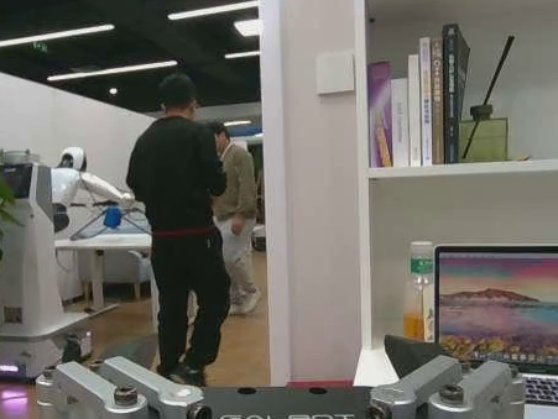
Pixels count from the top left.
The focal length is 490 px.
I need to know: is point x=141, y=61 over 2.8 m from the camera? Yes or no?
yes
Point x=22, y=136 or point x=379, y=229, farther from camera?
point x=22, y=136
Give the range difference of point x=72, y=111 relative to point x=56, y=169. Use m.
around 1.63 m
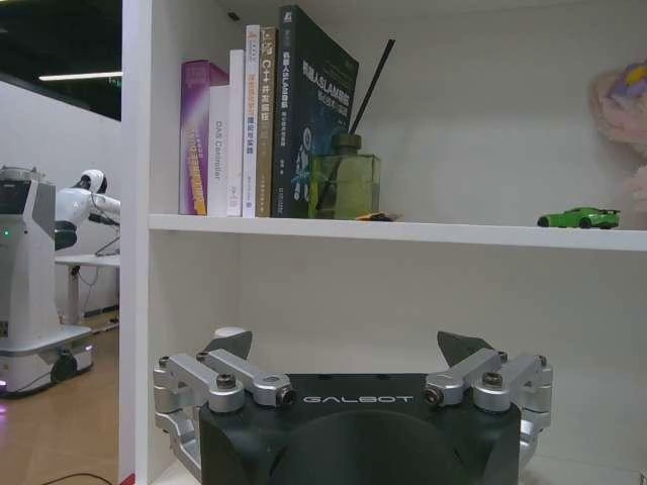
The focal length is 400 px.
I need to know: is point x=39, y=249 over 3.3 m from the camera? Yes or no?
no
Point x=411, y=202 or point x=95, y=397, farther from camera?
point x=95, y=397
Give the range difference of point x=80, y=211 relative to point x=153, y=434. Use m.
around 2.20 m
